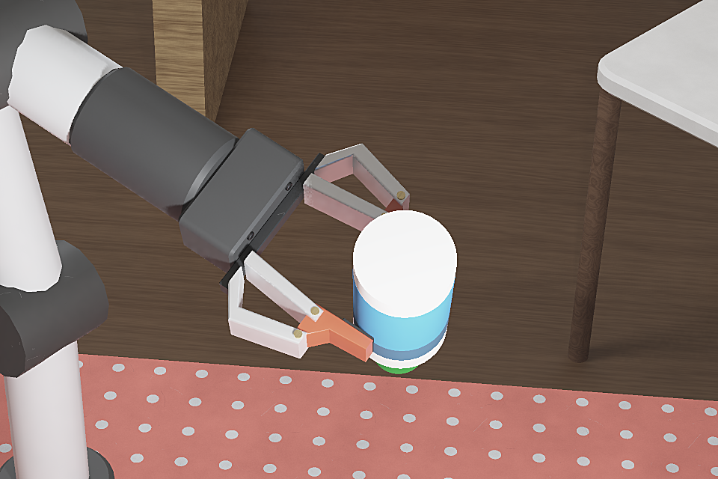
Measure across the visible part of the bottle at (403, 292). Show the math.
True size ≈ 4.9 cm
Endpoints: (353, 292), (452, 292)
Size in the image = 452 - 353 = 99 px
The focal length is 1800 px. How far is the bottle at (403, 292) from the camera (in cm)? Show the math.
Distance from the camera = focal length · true size / size in the image = 1800 · 4.9 / 99 = 89.1 cm
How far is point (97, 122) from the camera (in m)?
0.948
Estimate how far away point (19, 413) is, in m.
1.231
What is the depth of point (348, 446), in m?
1.384
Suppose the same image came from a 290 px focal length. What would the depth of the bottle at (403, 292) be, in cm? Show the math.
Distance from the camera = focal length · true size / size in the image = 290 · 4.9 / 99 = 14.4 cm
